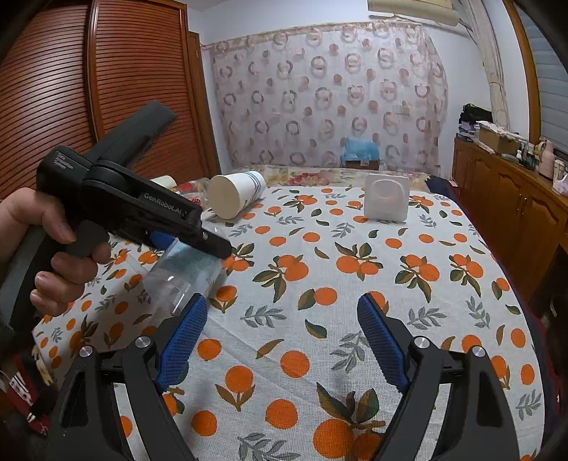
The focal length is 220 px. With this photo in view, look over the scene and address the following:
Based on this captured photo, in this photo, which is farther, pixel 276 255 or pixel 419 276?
pixel 276 255

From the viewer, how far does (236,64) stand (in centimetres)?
178.3

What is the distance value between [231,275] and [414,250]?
20.8 centimetres

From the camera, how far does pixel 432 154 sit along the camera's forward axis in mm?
1681

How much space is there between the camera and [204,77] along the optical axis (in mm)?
1816

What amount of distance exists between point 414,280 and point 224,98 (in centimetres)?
247.2

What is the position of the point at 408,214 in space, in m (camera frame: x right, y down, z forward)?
(0.186, -0.026, 0.293)

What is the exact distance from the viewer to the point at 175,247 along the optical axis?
18.1 cm

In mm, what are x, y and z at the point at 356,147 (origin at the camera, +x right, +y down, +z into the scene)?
(675, -780, 1902)

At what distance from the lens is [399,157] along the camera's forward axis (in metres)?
1.834

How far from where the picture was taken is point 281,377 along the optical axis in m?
0.128

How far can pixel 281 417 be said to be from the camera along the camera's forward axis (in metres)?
0.102

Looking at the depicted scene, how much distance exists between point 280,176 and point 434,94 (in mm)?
1672

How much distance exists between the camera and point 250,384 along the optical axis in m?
0.124

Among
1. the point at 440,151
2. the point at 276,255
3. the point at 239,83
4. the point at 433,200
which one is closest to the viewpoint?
the point at 276,255

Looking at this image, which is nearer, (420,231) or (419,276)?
(419,276)

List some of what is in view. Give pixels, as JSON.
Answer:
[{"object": "wooden sideboard", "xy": [513, 205]}]

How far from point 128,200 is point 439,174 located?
2.382m
